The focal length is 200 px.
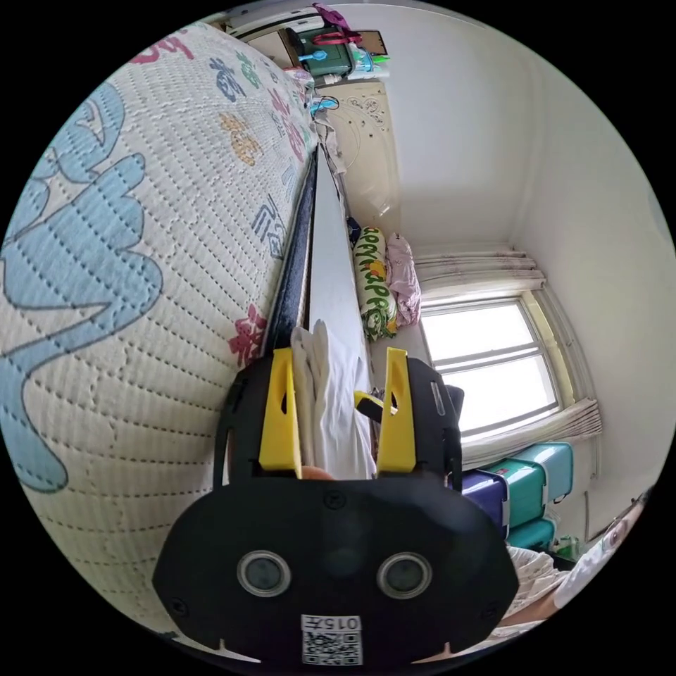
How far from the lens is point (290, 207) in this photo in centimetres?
32.2

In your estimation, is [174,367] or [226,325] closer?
[174,367]

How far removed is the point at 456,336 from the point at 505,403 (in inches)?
49.51

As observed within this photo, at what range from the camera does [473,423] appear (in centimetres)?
217.0

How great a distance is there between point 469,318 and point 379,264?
1868 mm

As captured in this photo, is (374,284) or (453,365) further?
(453,365)

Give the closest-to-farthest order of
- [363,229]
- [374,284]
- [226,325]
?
[226,325] → [374,284] → [363,229]

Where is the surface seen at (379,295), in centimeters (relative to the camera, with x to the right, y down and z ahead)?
(40.0, -51.4, 196.1)

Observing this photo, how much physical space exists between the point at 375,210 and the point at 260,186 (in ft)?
9.885

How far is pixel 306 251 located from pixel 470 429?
2.821 m

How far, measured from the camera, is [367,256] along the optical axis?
219.8 centimetres

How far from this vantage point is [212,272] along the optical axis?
0.450ft

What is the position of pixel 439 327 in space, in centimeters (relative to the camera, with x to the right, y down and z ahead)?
(158.6, -30.1, 294.0)

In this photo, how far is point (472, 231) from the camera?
2.751m

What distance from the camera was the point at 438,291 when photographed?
105.35 inches

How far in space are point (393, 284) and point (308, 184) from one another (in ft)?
5.656

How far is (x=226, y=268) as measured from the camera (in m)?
0.155

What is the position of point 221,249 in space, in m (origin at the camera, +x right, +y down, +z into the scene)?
(-0.106, -0.086, 0.147)

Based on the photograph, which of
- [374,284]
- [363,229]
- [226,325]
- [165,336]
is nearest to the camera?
[165,336]

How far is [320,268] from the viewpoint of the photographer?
41.4 cm

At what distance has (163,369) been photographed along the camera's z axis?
8.8 centimetres

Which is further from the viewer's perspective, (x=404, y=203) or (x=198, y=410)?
(x=404, y=203)

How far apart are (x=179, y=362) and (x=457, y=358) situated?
10.140ft
